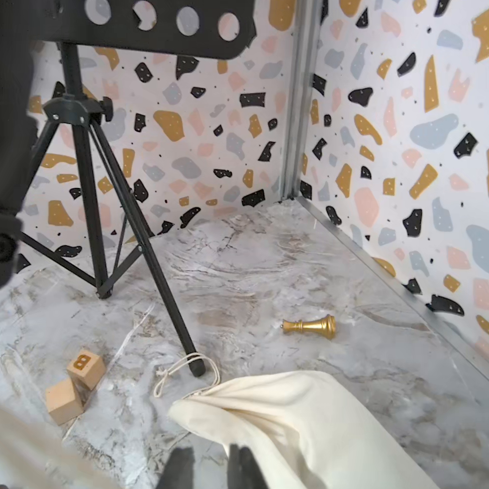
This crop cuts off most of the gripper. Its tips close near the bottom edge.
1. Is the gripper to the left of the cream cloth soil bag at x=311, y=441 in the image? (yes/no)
yes
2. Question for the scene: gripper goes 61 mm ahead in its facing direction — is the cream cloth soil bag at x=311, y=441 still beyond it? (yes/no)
yes
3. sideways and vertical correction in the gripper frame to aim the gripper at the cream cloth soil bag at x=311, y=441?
right by 77 mm and down by 143 mm
